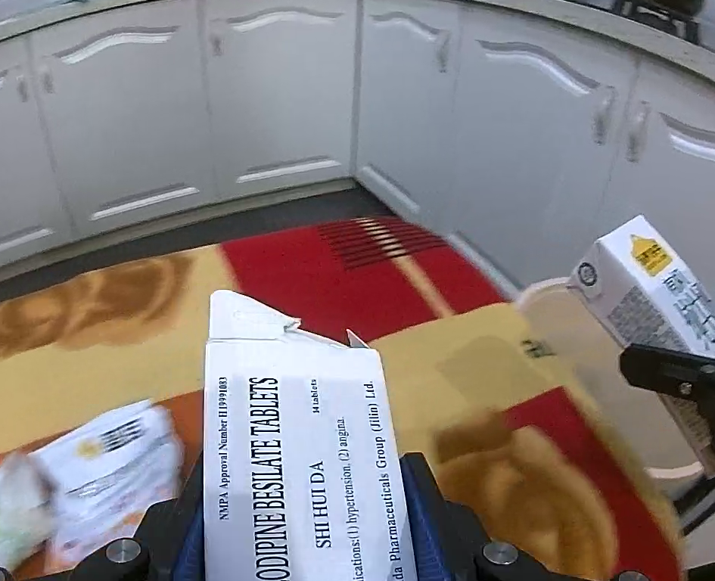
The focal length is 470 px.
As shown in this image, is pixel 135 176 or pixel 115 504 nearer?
pixel 115 504

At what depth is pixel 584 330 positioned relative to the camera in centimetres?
52.6

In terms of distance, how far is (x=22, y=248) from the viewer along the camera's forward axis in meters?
1.119

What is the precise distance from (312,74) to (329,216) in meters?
0.453

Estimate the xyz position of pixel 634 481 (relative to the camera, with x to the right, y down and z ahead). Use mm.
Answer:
(169, 106, 226)

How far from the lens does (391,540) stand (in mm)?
92

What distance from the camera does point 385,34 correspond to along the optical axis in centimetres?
116.7

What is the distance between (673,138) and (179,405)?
0.747 m

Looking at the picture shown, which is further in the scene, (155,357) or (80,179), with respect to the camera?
(80,179)

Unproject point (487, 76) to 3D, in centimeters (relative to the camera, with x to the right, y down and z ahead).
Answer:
(28.4, -46.5, 90.3)

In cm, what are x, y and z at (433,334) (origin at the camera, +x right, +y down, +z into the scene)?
(5.1, 2.9, 30.8)

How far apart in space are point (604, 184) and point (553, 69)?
0.232m

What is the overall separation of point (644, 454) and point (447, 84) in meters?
0.882

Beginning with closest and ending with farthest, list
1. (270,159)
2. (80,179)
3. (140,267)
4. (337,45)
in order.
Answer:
(140,267)
(80,179)
(337,45)
(270,159)

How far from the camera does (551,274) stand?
2.972ft

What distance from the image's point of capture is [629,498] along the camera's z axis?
21.6cm

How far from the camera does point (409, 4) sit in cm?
103.1

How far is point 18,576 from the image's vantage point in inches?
5.75

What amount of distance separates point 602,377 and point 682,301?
435 millimetres

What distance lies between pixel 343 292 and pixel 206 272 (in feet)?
0.353

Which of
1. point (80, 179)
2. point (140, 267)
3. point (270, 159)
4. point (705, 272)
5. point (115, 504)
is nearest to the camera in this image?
point (115, 504)

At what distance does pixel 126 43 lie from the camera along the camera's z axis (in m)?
0.978

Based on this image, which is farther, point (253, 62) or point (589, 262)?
point (253, 62)
